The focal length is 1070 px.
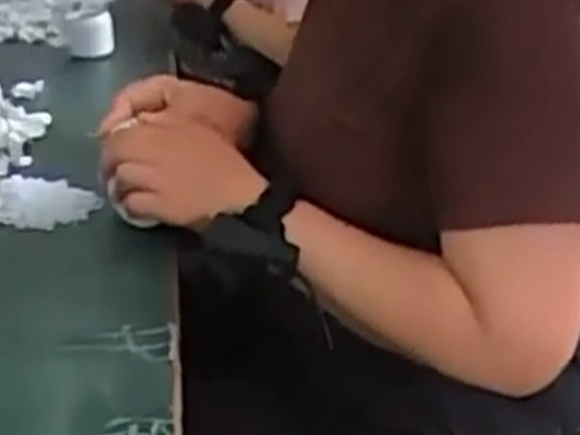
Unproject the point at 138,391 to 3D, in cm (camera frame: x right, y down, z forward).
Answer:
(-9.3, 10.8, 65.7)

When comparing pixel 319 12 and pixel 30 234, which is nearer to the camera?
pixel 30 234

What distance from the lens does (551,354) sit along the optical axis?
2.728 feet

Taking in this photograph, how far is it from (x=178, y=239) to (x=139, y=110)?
0.142 m

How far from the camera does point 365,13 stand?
1.011 meters

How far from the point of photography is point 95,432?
61.3 cm

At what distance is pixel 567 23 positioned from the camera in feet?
2.622

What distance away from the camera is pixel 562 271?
31.94 inches

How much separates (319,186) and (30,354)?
31.9cm

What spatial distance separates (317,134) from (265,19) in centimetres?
95.9

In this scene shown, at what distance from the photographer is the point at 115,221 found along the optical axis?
0.927 m

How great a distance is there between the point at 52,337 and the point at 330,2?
0.525 metres

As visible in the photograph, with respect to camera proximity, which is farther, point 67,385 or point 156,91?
point 156,91

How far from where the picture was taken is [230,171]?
0.903 meters

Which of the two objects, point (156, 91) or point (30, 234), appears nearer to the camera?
point (30, 234)

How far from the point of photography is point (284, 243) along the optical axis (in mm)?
846

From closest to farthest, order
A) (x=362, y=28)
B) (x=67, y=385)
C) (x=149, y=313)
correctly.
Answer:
(x=67, y=385) → (x=149, y=313) → (x=362, y=28)

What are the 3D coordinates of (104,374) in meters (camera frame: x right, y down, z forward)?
(-0.117, 0.100, 0.671)

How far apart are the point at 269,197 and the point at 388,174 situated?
0.318ft

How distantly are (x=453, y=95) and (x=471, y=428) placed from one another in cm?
28.0

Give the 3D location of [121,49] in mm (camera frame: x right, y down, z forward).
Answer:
(-257, -259, 1639)

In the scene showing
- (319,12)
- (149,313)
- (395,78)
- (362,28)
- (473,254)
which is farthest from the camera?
(319,12)

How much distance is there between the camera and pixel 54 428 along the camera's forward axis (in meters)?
0.615
